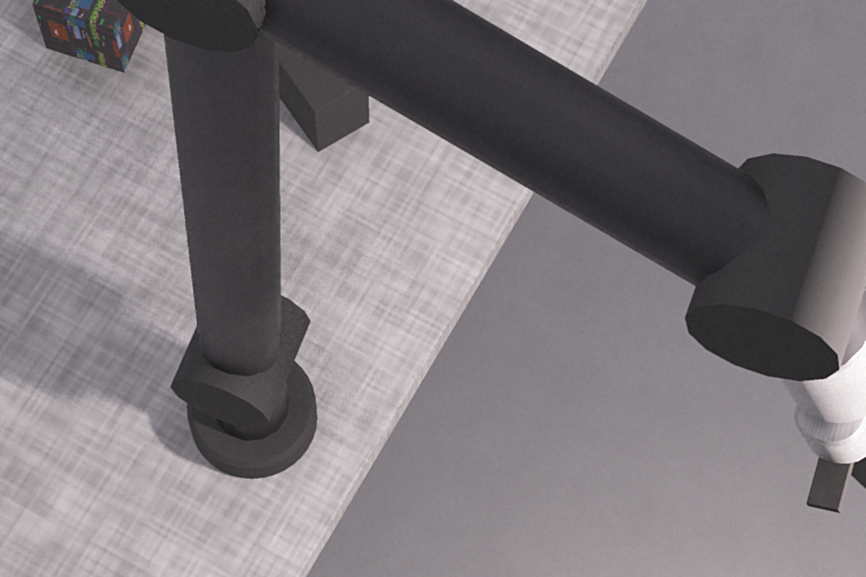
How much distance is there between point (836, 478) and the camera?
1.18 meters

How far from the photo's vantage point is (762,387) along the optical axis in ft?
8.06

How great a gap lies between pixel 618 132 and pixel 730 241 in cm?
7.2

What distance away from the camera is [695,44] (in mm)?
2621

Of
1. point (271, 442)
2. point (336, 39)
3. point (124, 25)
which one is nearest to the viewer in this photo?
point (336, 39)

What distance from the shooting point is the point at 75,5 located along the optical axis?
175.2 cm

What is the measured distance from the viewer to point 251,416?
1.55 metres

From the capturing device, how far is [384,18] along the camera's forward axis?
3.254 feet

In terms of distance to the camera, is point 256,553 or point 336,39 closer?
point 336,39

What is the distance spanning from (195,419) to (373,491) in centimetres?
76.0

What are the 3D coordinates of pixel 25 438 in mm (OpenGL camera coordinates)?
(-318, -117, -1693)

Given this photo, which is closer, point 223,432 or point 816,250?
point 816,250

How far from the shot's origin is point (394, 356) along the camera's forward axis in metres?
1.72

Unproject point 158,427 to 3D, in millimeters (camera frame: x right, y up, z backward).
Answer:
(-215, -109, -1698)

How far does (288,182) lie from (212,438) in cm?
24.0

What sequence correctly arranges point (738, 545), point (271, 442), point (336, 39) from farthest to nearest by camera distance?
point (738, 545)
point (271, 442)
point (336, 39)

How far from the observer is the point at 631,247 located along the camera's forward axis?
103.2 cm

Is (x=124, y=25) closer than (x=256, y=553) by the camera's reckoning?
No

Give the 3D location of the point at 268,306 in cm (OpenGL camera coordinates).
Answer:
(-10.8, -1.2, -142.0)

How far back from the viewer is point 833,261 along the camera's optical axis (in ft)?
3.30

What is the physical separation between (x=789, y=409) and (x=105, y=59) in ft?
3.24

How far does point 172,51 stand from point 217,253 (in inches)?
9.54

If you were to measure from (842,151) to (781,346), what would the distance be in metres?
1.60
